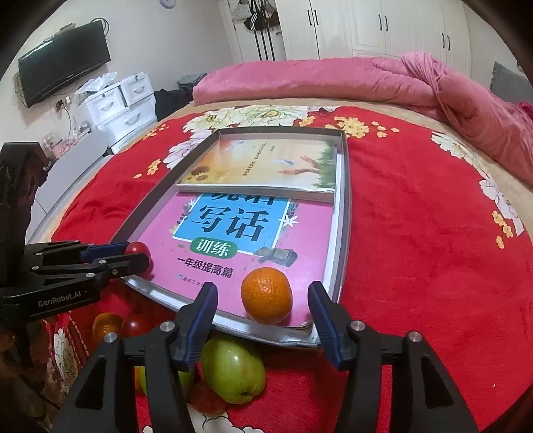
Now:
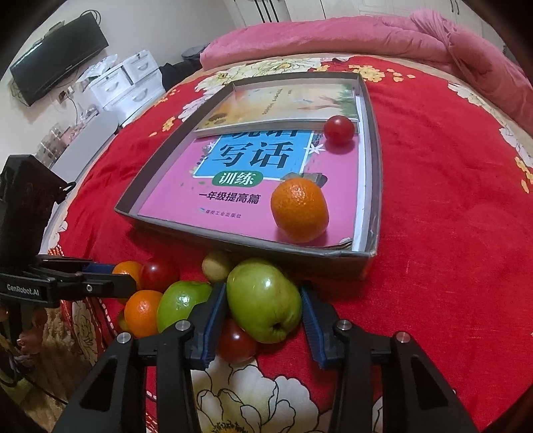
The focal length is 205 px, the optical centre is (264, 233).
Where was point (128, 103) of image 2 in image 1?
[120, 126]
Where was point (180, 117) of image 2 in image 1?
[165, 162]
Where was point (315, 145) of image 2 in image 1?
[290, 216]
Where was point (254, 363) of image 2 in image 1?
[225, 415]
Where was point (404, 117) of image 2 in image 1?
[383, 181]
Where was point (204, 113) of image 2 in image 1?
[187, 164]
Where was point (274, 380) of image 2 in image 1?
[242, 429]
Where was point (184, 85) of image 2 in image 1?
[174, 121]
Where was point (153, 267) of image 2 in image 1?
[133, 324]
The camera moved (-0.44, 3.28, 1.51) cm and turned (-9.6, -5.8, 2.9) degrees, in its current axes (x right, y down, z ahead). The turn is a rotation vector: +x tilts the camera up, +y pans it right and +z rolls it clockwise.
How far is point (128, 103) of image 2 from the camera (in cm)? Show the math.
Match in image 1: (120, 126)
Lens distortion: too large to triangulate
Depth by eye ≈ 94.0 cm
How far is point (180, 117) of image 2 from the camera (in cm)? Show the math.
Match in image 1: (165, 162)
Lens distortion: too large to triangulate
Depth by eye ≈ 30.5 cm
